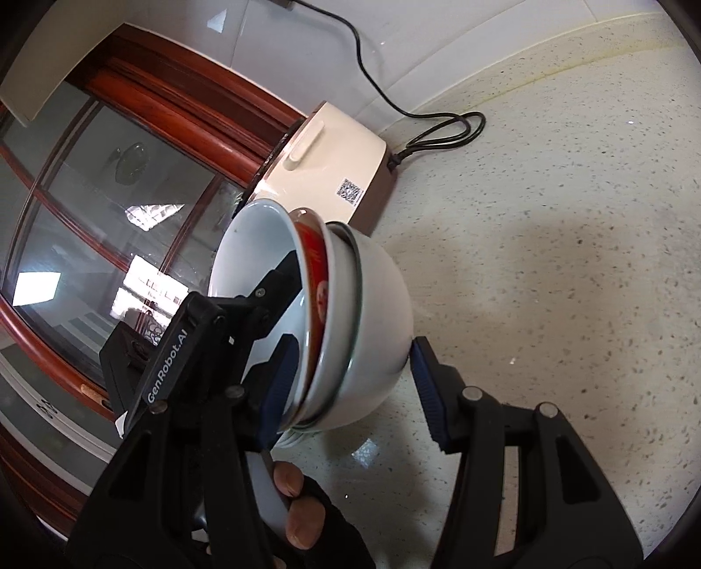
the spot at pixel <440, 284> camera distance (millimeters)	216
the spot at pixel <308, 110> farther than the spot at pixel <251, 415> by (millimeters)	427
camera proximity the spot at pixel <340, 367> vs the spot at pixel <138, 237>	spot at pixel <340, 367>
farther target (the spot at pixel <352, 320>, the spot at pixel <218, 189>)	spot at pixel <218, 189>
